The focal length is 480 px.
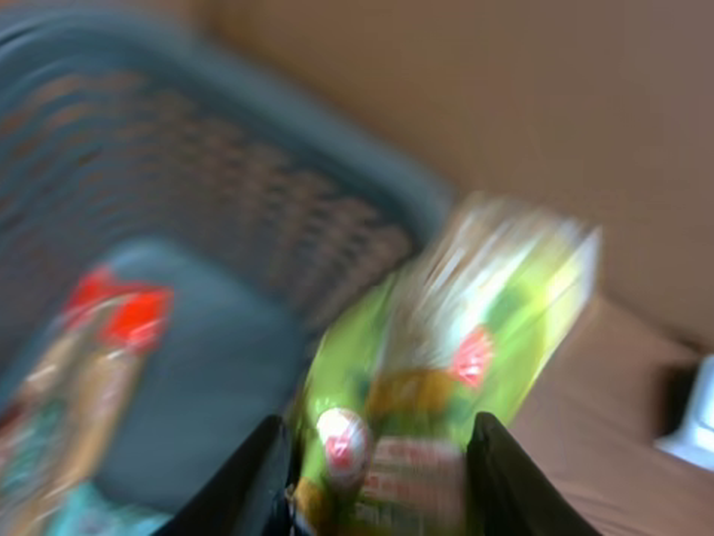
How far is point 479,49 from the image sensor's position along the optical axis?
476 millimetres

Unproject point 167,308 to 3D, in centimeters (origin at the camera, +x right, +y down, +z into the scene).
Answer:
(-18.5, 4.0, 47.4)

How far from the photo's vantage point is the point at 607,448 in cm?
59.1

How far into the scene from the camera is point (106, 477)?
16.18 inches

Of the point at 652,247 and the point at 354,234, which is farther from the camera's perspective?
the point at 652,247

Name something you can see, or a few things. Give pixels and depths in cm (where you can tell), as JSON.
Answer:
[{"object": "basket", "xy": [112, 177], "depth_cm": 39.4}, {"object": "green pack", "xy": [461, 350]}]

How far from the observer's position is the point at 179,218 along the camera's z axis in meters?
0.45

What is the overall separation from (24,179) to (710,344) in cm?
81.4

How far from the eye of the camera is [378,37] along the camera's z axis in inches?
20.45

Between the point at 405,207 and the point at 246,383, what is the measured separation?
0.889ft

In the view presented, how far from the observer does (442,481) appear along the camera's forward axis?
0.267ft

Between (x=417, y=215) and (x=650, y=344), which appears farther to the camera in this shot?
(x=650, y=344)

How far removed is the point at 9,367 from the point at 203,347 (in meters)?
0.16

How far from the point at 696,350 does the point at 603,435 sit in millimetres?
223

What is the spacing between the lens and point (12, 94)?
28.1cm

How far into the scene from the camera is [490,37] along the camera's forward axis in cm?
46.1

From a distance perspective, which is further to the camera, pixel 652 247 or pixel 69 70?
pixel 652 247

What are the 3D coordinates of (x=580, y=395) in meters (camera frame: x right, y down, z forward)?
(0.287, 0.163, 0.609)
